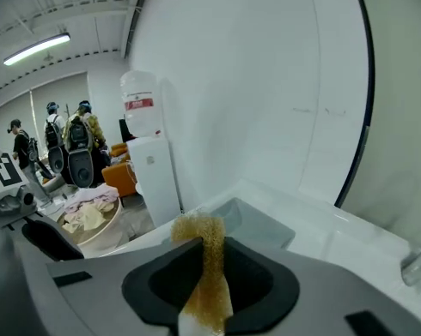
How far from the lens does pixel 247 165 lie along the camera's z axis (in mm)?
435

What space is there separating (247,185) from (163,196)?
904 mm

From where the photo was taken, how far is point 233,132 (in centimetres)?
44.4

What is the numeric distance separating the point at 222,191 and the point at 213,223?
0.48m

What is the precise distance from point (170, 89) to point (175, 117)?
188 millimetres

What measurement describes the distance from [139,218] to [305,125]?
1607mm

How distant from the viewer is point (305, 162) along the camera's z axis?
0.27m

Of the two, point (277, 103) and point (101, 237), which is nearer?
point (277, 103)

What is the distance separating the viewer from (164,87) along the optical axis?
83.6 centimetres

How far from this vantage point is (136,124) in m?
0.87

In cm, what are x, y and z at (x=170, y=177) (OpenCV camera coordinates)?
(-34.0, 8.2, 107.2)

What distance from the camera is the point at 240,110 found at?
398mm

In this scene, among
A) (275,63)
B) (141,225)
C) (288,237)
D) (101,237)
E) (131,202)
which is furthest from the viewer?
(131,202)

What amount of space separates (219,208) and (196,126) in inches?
18.37

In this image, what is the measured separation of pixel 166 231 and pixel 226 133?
38.0cm

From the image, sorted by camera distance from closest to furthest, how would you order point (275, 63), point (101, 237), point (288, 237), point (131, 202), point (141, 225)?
point (288, 237), point (275, 63), point (101, 237), point (141, 225), point (131, 202)

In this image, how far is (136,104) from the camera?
789mm

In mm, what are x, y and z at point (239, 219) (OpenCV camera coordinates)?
(68, 122, 286)

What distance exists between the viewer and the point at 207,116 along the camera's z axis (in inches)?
21.39

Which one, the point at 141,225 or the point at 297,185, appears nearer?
the point at 297,185

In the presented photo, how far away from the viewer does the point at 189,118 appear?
673 mm

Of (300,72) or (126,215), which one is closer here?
(300,72)

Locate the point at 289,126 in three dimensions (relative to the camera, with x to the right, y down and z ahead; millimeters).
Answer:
(194, -105, 286)
